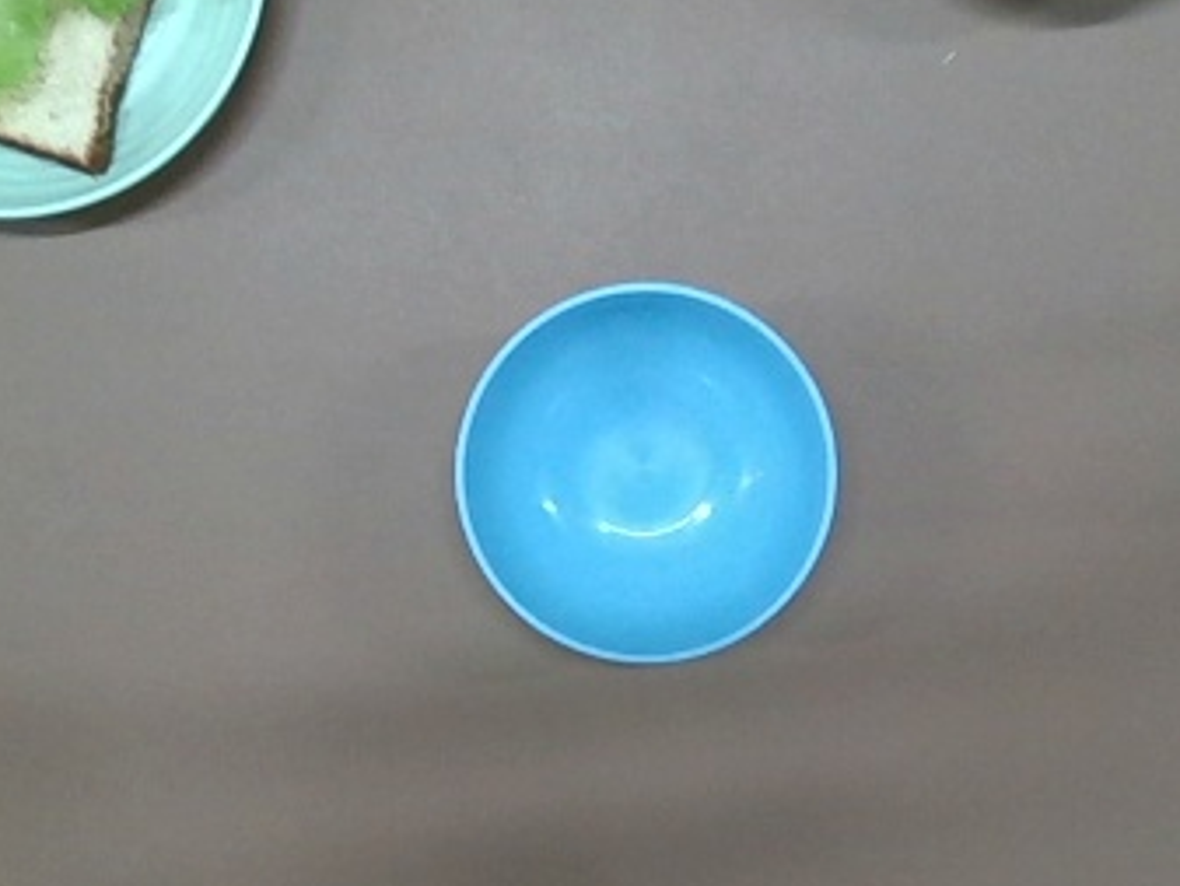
- 2 inches wide hole, the blue bowl at [646, 453] pass or not
(Y/N)
= N
